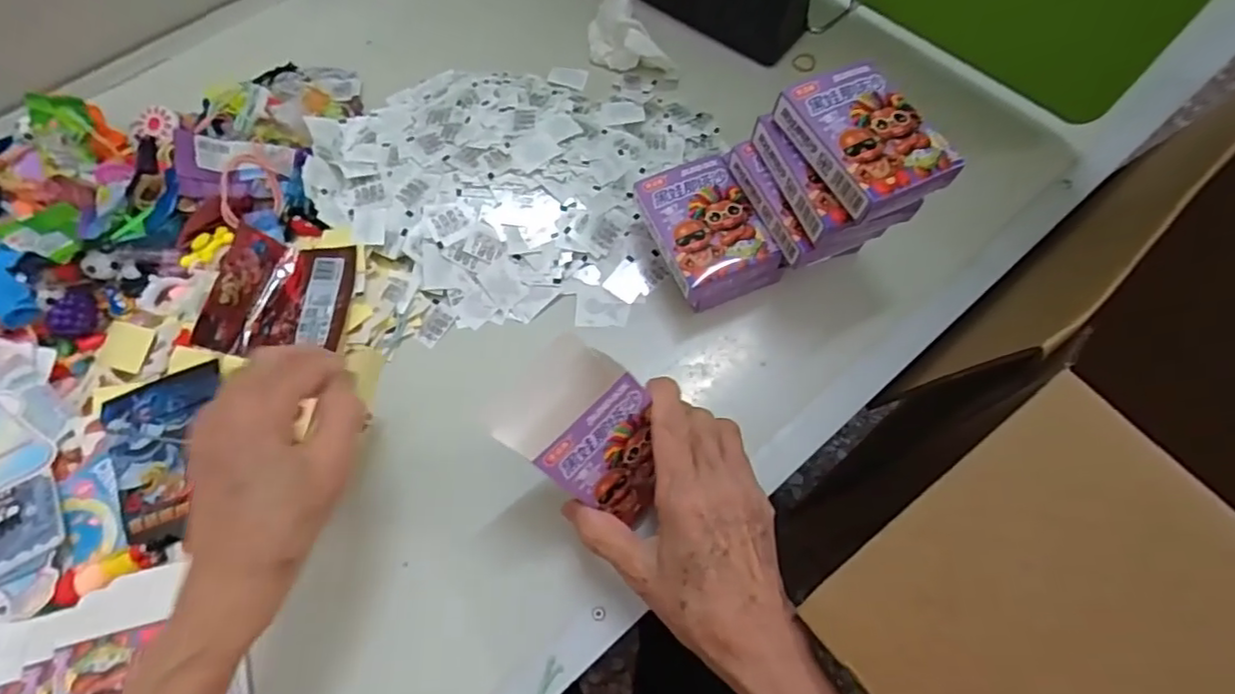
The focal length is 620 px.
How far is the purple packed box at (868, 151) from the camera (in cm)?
36.0
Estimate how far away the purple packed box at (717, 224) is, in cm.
42.7
